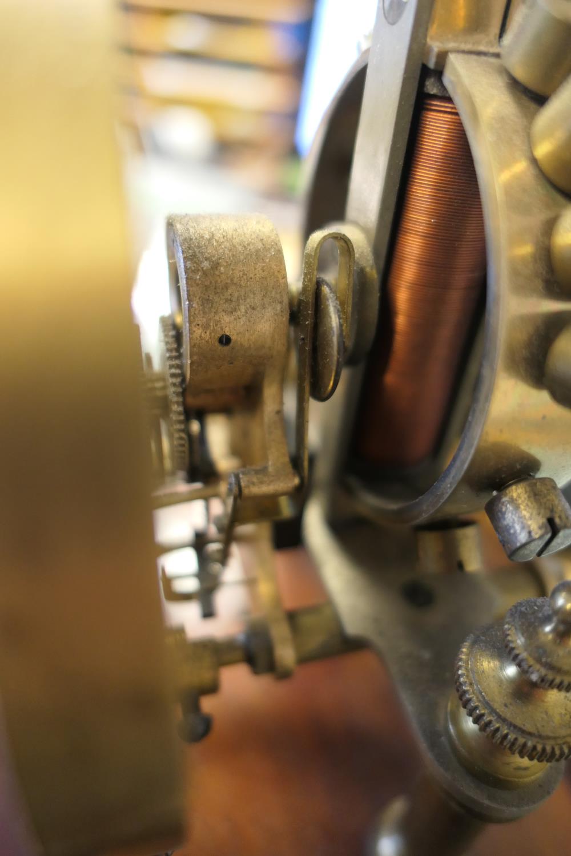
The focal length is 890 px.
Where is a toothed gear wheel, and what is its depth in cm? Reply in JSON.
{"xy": [176, 394], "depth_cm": 11.6}
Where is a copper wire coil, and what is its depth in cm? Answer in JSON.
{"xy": [425, 296], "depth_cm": 12.2}
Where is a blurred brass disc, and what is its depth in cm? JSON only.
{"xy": [326, 343], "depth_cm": 11.0}
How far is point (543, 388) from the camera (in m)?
0.101
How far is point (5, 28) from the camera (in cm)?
8.0
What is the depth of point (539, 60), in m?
0.099
